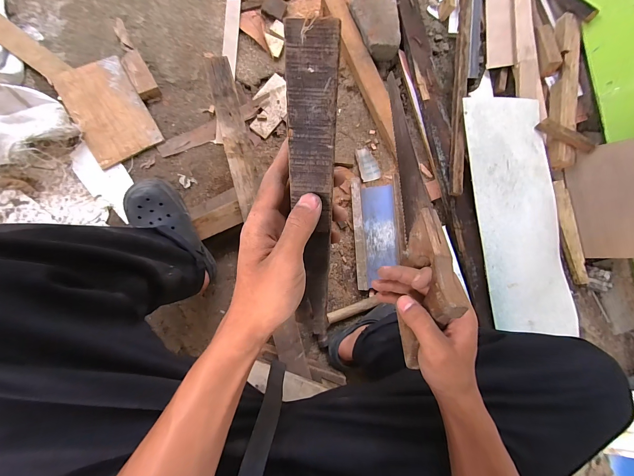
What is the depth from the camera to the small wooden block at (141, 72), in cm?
74.8
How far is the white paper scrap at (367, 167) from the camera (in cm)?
82.6
